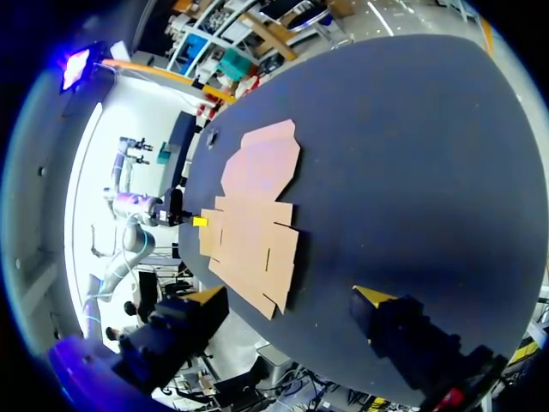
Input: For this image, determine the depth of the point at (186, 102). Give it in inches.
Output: 100.8 inches
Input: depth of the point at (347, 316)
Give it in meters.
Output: 0.214 meters
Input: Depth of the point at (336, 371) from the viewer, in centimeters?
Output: 20.2 centimeters
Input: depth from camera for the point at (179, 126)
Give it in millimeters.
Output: 1175 millimeters
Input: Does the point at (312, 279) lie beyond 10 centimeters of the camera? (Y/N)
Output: Y
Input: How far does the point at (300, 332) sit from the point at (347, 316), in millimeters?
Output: 95 millimeters
